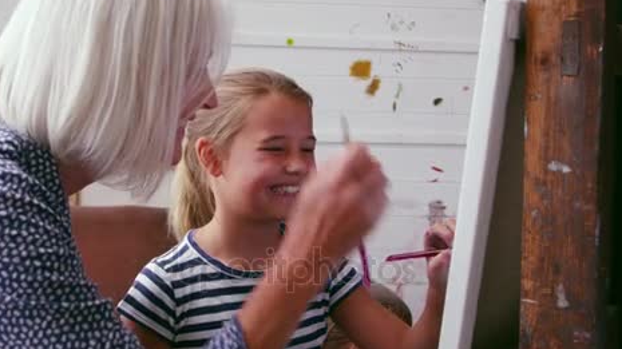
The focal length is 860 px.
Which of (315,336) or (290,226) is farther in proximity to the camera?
(315,336)

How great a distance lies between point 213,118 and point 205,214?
19cm

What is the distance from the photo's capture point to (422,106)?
3.65 m

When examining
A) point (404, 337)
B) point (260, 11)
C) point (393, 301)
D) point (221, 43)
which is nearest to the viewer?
point (221, 43)

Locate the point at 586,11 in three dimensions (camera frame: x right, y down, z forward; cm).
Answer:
(26, -16, 83)

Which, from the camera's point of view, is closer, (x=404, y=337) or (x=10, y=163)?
(x=10, y=163)

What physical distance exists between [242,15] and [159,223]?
1.44 meters

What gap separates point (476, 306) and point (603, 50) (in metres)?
0.32

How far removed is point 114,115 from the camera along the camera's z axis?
90cm

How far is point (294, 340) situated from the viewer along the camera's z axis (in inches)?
50.0

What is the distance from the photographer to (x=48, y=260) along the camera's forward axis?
2.60ft

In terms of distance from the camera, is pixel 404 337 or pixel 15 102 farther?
pixel 404 337

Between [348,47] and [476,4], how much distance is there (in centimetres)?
59

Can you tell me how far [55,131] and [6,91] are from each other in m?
0.08

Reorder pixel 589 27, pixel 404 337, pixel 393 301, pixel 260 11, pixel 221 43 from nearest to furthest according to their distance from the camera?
pixel 589 27 < pixel 221 43 < pixel 404 337 < pixel 393 301 < pixel 260 11

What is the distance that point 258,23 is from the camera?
11.5 ft

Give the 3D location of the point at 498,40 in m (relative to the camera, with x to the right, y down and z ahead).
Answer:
(0.19, -0.13, 0.87)

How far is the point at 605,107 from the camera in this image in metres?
0.84

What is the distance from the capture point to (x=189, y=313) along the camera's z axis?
1235 millimetres

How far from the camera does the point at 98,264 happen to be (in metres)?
2.19

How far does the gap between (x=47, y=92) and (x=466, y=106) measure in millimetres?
2965

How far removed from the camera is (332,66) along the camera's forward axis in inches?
140

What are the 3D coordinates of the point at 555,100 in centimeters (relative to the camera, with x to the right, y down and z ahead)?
(24, -7, 85)
